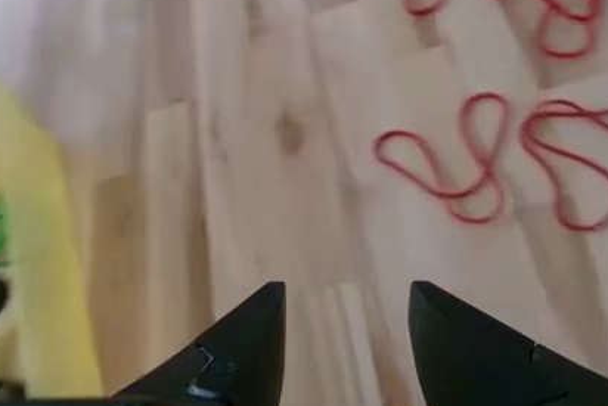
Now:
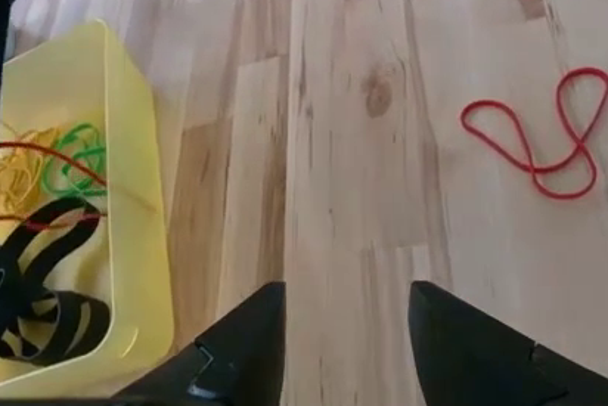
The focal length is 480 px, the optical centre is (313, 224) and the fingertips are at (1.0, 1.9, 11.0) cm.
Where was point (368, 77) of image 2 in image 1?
[279, 116]
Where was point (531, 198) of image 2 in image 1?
[448, 226]
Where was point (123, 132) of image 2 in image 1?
[25, 192]
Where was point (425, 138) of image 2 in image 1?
[342, 173]
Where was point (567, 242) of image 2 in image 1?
[486, 266]
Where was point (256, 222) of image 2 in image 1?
[180, 278]
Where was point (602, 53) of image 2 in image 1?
[496, 78]
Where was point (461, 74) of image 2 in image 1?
[370, 106]
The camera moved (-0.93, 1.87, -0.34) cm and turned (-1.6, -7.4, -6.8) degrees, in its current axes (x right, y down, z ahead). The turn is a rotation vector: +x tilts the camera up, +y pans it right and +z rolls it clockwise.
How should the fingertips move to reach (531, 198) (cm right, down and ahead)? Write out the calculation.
Same point in image 1: (448, 226)
Lens distortion: small
With the camera's turn undone = (448, 226) rotated by (1.6, 7.4, 6.8) degrees = (517, 233)
Disparity in y = 233 - 198 = 35 px
Pixels from centre = 233 - 224 = 9 px
Depth = (focal length * move down - pixels from centre * move ahead) / disparity = (480 * 1.87 - 9 * (-0.34)) / 35 = (897.6 - (-3.06)) / 35 = 900.66 / 35 = 25.7 cm
Right of the camera = (x - centre x) * depth / focal length = (531 - 313) * 25.7 / 480 = 11.7 cm
Down from the camera = (y - centre y) * depth / focal length = (198 - 224) * 25.7 / 480 = -1.4 cm
From the fingertips = (right, down, depth) - fingertips = (11.7, -1.4, 25.7) - (1.0, 1.9, 11.0) = (10.7, -3.3, 14.7) cm
Would the fingertips close on that exact spot? no
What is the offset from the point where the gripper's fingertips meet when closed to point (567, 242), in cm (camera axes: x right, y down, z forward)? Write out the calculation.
Same point in image 1: (486, 266)
Lens distortion: small
With the camera's turn undone = (486, 266) rotated by (1.6, 7.4, 6.8) degrees = (553, 280)
Disparity in y = 280 - 242 = 38 px
Pixels from centre = 280 - 224 = 56 px
Depth = (focal length * move down - pixels from centre * move ahead) / disparity = (480 * 1.87 - 56 * (-0.34)) / 38 = (897.6 - (-19.04)) / 38 = 916.64 / 38 = 24.1 cm
Right of the camera = (x - centre x) * depth / focal length = (567 - 313) * 24.1 / 480 = 12.8 cm
Down from the camera = (y - centre y) * depth / focal length = (242 - 224) * 24.1 / 480 = 0.9 cm
From the fingertips = (right, down, depth) - fingertips = (12.8, 0.9, 24.1) - (1.0, 1.9, 11.0) = (11.8, -1.0, 13.1) cm
Would the fingertips close on that exact spot? no
